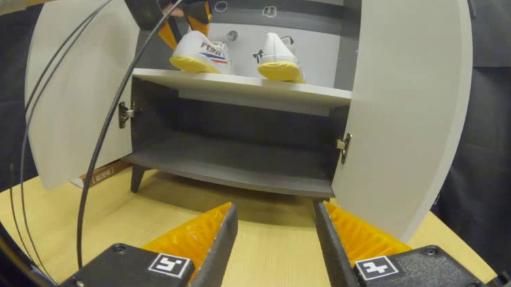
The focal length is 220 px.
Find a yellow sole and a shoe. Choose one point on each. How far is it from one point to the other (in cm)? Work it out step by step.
Yellow sole: at (283, 71), depth: about 33.6 cm
Shoe: at (198, 56), depth: about 33.7 cm
Offset in the image plane: about 14.8 cm
Depth offset = 33.7 - 33.6 = 0.1 cm
Total distance = sqrt(offset in the image plane^2 + depth offset^2) = sqrt(14.8^2 + 0.1^2) = 14.8 cm
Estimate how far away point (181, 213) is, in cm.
40.3
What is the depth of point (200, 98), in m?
0.621
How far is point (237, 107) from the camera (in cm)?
62.2
